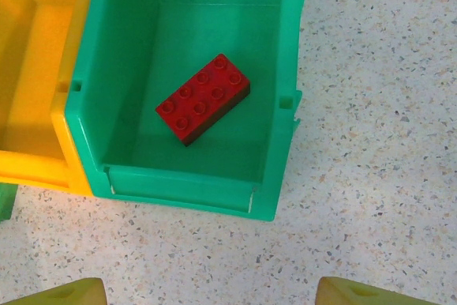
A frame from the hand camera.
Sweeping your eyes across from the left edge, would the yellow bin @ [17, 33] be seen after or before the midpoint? Before.
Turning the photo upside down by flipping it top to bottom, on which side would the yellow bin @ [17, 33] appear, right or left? Left.
